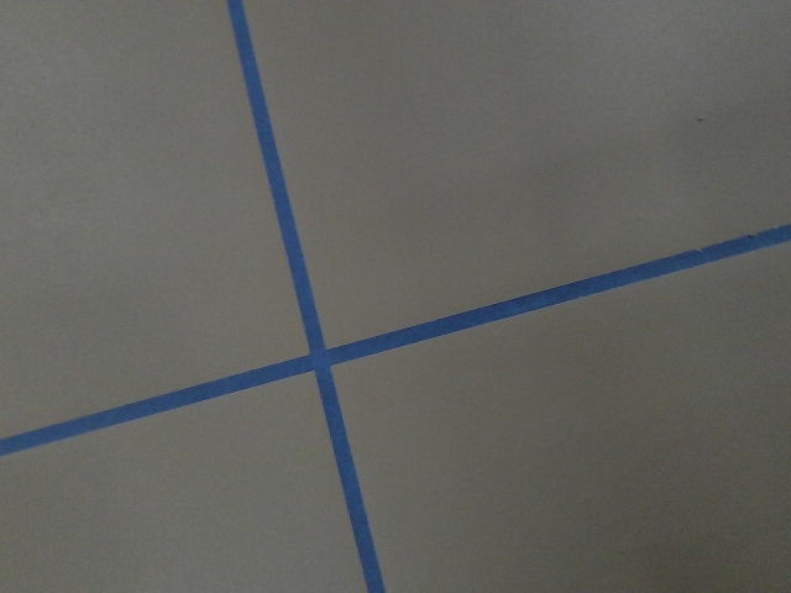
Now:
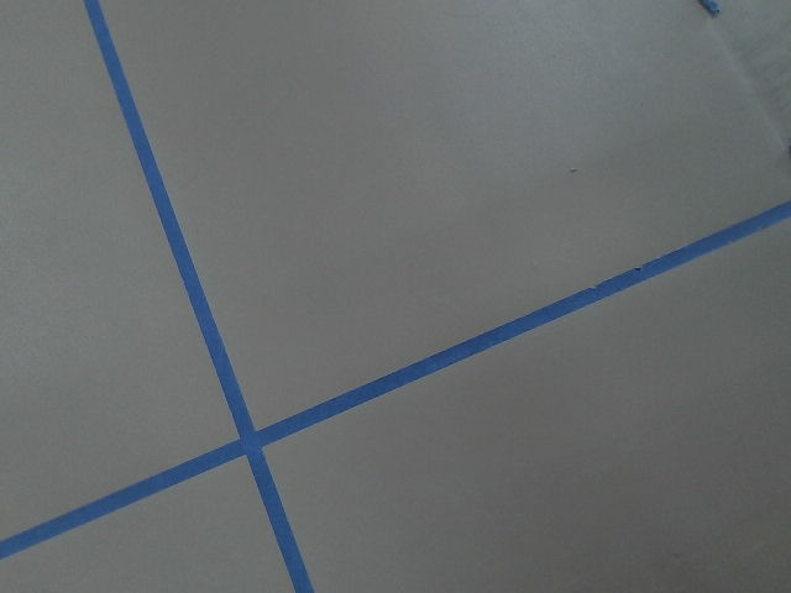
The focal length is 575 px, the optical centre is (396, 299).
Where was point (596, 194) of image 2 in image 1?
[719, 148]
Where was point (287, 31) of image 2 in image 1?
out of view
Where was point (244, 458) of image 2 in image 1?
[312, 374]
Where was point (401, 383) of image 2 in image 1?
[479, 322]
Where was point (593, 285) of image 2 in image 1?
[700, 248]
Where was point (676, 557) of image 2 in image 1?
[737, 536]
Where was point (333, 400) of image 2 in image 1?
[407, 329]
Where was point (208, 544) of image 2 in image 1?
[268, 451]
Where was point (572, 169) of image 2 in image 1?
[698, 118]
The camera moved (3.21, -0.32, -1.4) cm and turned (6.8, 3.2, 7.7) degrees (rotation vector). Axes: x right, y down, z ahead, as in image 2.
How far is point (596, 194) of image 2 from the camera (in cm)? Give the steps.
Match in image 1: (719, 148)
Lens distortion: small
With the camera's turn undone = (719, 148) rotated by (-6.8, -3.2, -7.7) degrees = (653, 185)
Shift in x = 653 - 596 = 57 px
Pixels from centre = 653 - 396 = 257 px
Depth = (focal length * move right - pixels from centre * move ahead) / shift = (575 * 3.21 - 257 * (-1.4)) / 57 = (1845.75 - (-359.8)) / 57 = 2205.55 / 57 = 38.7 cm
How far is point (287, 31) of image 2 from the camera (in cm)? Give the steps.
Match in image 1: out of view, so can't triangulate
Depth ~ 40.6 cm
